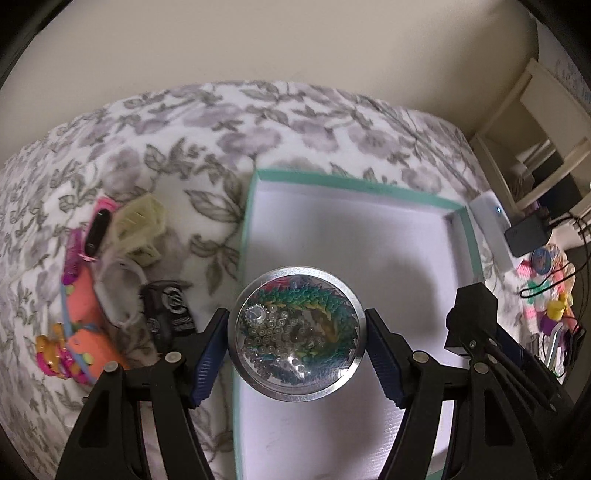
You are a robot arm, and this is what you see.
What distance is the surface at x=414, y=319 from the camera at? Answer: Roughly 178 millimetres from the viewpoint.
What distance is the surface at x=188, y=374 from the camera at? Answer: Roughly 65 millimetres from the viewpoint.
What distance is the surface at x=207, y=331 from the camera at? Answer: Roughly 89 millimetres from the viewpoint.
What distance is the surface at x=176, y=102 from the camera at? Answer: Roughly 241 millimetres from the viewpoint.
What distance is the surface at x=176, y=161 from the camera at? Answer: Roughly 204 millimetres from the viewpoint.
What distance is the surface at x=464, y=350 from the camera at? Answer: Roughly 112 millimetres from the viewpoint.
